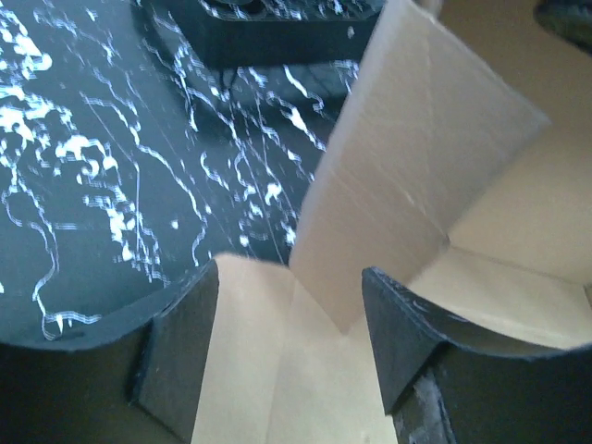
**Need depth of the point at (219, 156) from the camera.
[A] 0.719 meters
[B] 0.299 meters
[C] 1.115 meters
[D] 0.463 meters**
B

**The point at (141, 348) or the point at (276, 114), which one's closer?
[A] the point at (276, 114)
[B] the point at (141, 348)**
B

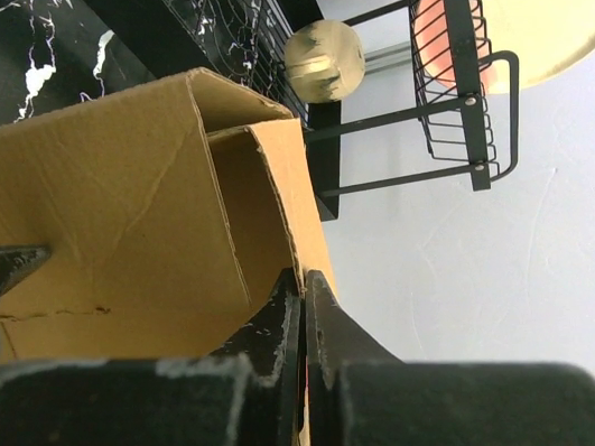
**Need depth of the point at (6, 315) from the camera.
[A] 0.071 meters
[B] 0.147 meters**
B

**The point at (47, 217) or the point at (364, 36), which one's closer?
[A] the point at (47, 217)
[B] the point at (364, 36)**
A

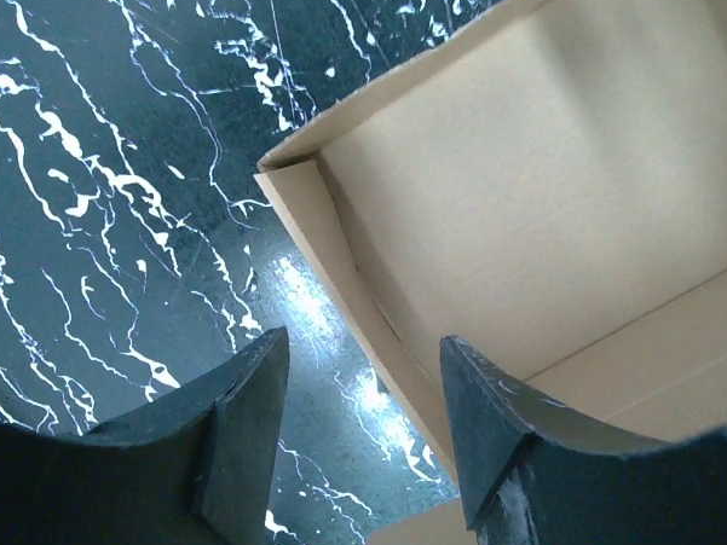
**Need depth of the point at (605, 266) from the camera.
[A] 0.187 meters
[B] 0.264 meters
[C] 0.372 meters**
B

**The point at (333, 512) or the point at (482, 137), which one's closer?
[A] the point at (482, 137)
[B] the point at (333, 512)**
A

